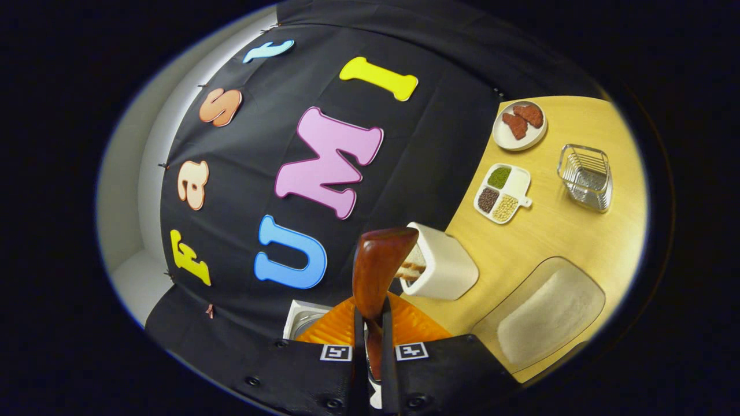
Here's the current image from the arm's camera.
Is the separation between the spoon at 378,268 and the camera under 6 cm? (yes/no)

No

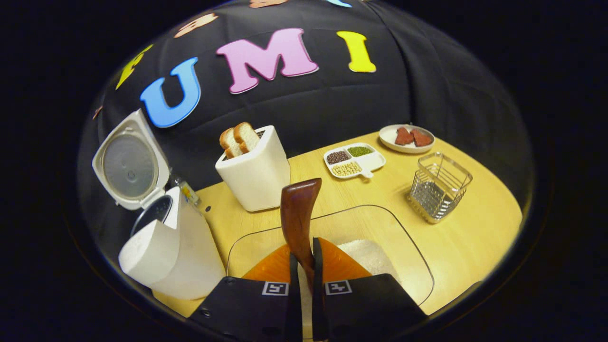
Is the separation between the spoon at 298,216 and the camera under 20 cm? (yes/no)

Yes

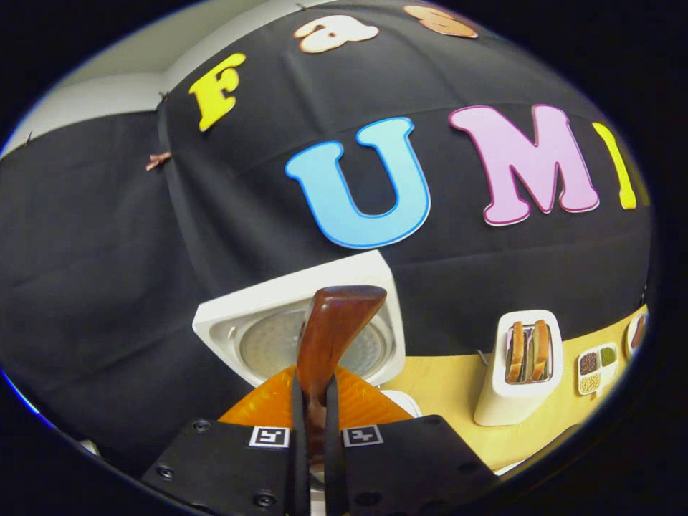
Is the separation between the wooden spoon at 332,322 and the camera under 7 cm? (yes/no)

No

